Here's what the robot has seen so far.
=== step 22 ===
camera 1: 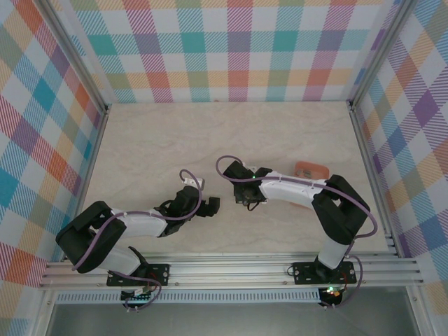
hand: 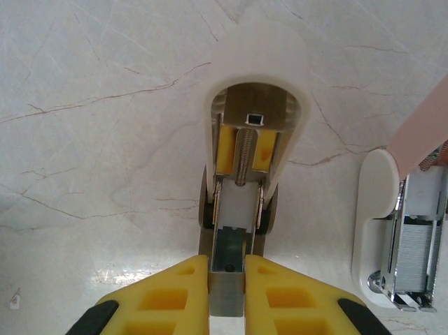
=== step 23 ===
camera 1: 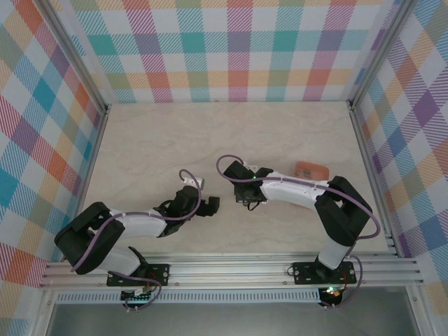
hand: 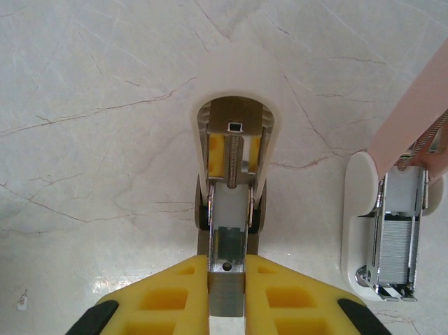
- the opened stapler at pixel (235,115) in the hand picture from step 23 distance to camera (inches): 2.6
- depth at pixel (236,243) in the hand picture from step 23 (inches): 3.8
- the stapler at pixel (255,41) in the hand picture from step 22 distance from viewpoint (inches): 1.9
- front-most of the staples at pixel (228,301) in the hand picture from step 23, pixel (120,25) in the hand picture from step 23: staples at pixel (228,301) in the hand picture from step 23
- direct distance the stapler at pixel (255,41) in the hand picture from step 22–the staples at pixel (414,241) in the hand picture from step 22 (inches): 3.7
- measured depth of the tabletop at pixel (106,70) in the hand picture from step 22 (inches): 4.7
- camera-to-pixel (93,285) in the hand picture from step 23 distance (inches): 5.3
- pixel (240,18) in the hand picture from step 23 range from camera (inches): 4.9
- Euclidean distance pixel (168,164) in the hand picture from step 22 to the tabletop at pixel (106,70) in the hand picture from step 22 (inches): 1.9
